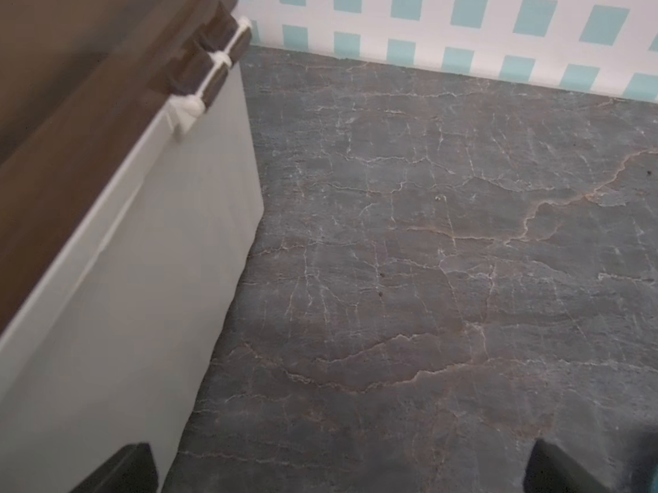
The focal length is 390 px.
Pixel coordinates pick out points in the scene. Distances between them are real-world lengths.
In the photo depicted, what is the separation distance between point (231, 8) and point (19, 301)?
12.4 centimetres

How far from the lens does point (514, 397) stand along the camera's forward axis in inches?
7.89

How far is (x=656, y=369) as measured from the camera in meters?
0.21

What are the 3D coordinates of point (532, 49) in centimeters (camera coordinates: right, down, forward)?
(19.9, -18.0, 37.6)

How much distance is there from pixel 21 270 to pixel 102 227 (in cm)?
2.0

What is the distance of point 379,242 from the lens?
26.0 centimetres

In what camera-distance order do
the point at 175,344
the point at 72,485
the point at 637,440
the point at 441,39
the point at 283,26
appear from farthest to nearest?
the point at 283,26 > the point at 441,39 > the point at 637,440 > the point at 175,344 > the point at 72,485

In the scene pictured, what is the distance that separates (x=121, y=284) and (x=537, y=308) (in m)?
0.22

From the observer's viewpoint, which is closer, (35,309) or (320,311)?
(35,309)

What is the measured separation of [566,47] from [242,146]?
1.119 ft

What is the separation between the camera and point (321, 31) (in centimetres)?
42.2

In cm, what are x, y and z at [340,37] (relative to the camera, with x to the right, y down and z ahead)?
(1.3, -21.1, 42.1)

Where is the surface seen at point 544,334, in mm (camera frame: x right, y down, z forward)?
(124, 47, 220)

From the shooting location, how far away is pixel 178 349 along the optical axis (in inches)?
6.53

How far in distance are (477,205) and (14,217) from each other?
0.854 ft

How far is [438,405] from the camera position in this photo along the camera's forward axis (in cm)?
20.0

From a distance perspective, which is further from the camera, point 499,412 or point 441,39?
point 441,39

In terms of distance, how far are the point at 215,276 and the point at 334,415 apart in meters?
0.09

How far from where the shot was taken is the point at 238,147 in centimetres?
19.9

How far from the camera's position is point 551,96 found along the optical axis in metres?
0.35

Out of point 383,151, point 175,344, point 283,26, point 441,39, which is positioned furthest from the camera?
point 283,26

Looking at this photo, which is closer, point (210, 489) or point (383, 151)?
point (210, 489)

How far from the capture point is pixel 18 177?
89 mm
